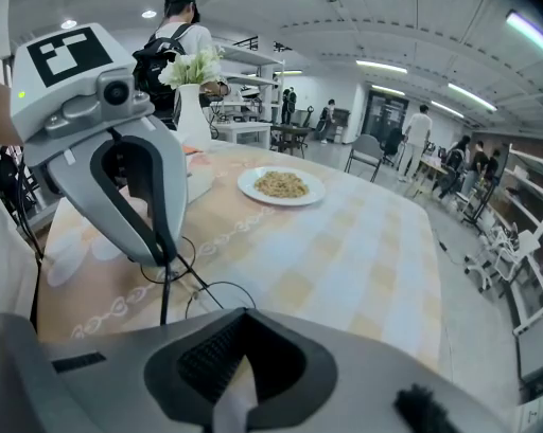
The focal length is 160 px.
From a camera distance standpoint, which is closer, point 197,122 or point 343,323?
point 343,323

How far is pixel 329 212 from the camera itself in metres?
0.237

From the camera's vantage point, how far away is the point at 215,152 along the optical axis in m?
0.463

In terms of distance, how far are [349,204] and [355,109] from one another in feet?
19.659

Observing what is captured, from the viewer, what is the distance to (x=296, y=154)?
336.0 cm

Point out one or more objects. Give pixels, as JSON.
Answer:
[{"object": "glasses", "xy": [199, 286]}]

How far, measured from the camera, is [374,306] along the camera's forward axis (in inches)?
4.78

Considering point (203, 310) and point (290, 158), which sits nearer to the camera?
point (203, 310)

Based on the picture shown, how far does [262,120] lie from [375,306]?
3.276 meters

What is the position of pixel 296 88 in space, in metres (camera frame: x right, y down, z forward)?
(0.809, -3.746, 4.019)

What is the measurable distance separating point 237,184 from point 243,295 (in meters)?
0.211

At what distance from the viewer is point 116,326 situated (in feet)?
0.244

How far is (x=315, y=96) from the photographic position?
425.2cm

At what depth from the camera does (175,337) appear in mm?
52

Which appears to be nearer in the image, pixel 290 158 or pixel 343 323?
pixel 343 323

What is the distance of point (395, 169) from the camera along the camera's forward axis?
12.597 ft

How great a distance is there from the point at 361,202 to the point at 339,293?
0.199m

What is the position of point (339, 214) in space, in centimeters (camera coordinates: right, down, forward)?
(10.5, -0.4, 23.7)
